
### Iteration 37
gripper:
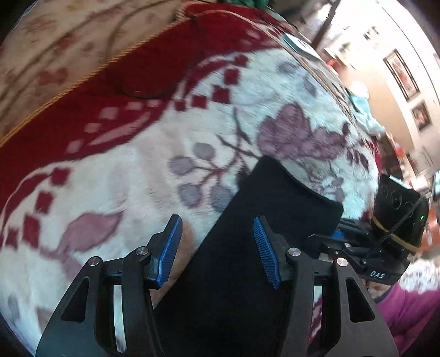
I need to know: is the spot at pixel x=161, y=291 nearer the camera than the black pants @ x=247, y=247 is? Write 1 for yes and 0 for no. 1
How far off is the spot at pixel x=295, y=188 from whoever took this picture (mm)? 161
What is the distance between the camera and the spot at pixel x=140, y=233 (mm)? 112
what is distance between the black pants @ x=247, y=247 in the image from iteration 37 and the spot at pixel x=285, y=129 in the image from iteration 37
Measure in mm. 161
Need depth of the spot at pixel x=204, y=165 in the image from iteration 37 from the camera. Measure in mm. 169

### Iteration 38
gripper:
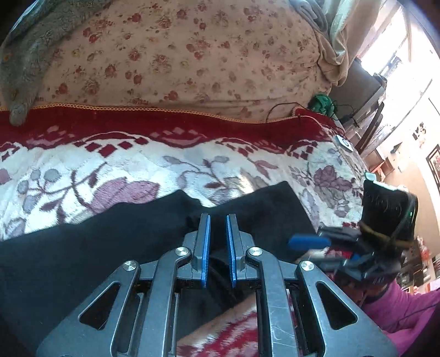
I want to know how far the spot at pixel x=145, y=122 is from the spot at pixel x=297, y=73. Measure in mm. 612

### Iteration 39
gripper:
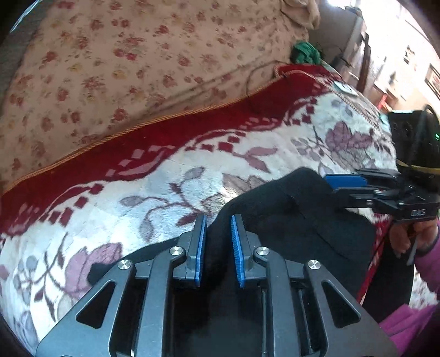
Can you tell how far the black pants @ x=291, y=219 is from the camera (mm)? 150
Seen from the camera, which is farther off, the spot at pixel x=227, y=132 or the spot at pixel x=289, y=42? spot at pixel x=289, y=42
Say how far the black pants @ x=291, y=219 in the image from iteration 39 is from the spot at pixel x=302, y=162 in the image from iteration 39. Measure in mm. 173
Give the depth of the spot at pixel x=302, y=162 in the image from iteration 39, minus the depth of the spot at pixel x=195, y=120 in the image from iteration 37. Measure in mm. 83
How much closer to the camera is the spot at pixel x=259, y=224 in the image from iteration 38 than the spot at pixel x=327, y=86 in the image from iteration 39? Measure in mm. 182
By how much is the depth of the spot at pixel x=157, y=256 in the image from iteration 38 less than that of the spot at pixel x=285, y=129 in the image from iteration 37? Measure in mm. 74
